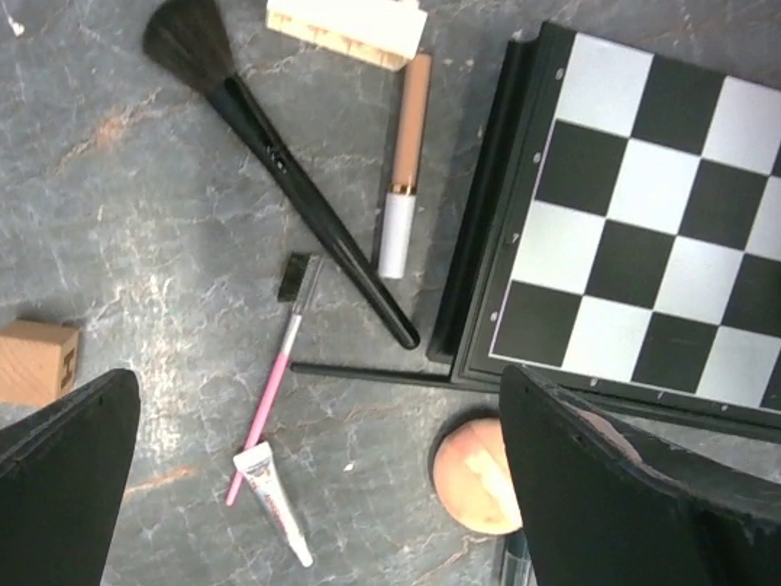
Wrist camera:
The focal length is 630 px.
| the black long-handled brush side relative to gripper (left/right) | Left |
